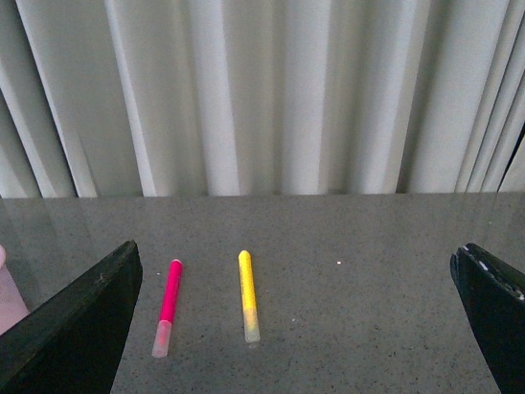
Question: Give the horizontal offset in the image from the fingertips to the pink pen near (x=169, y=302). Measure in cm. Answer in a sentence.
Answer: I'd say 11.5 cm to the left.

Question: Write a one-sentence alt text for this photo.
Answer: A pink stick and a yellow stick, like pens or markers, lie on a dark grey surface in front of a pale curtain, with dark gripper fingers at either side.

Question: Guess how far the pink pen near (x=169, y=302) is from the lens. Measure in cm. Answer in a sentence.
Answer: It's about 44.2 cm away.

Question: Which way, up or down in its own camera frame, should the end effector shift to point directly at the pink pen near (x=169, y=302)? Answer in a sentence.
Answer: That's a move down.

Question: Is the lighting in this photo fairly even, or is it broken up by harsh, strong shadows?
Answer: Fairly even

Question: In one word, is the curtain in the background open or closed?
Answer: Closed

